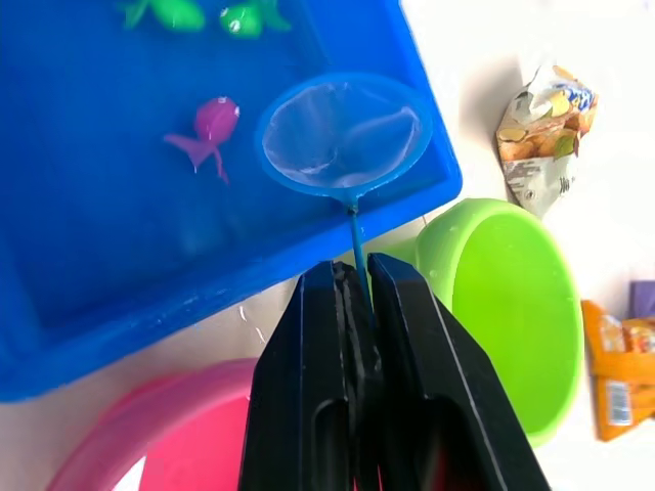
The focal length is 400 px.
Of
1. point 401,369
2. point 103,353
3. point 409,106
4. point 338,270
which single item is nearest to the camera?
point 401,369

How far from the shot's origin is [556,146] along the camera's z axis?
33.6 cm

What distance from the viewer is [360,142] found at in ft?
0.560

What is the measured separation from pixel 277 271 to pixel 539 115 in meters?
0.276

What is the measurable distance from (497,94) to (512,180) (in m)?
0.090

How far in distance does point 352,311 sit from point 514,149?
332 millimetres

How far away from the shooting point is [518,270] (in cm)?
23.8

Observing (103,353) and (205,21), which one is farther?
(205,21)

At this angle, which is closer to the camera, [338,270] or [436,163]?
[338,270]

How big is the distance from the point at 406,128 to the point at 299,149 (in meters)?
0.046

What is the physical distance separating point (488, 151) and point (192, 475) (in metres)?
0.333

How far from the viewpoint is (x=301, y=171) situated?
16.7 cm

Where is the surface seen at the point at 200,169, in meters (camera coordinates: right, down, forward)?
(-0.063, -0.036, 0.196)

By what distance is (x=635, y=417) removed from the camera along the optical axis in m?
0.381

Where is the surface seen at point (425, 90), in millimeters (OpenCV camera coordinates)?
(49, -77, 203)

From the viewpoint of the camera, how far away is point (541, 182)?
34.6cm

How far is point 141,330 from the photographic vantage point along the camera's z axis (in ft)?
0.404

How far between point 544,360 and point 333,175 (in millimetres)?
168

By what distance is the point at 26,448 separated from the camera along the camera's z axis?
0.460 feet

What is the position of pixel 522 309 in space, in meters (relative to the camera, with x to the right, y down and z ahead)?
(0.118, 0.041, 0.241)

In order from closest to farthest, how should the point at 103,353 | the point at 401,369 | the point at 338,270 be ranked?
the point at 401,369
the point at 338,270
the point at 103,353

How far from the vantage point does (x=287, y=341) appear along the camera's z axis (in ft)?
0.212

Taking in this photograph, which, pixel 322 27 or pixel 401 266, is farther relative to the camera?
pixel 322 27
